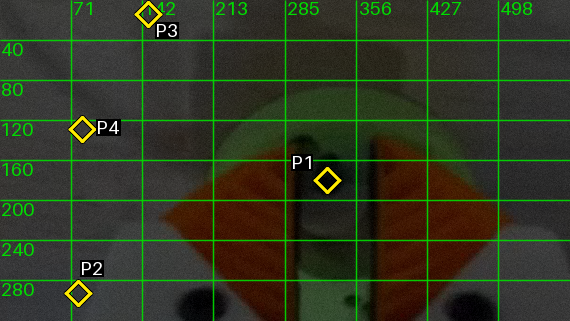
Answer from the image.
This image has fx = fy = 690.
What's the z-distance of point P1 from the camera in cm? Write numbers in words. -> twenty-one centimetres
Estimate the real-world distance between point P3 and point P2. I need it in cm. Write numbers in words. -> twelve centimetres
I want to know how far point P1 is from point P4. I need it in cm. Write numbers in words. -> eight centimetres
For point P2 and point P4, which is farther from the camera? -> point P2
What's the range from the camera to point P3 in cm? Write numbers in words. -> twenty centimetres
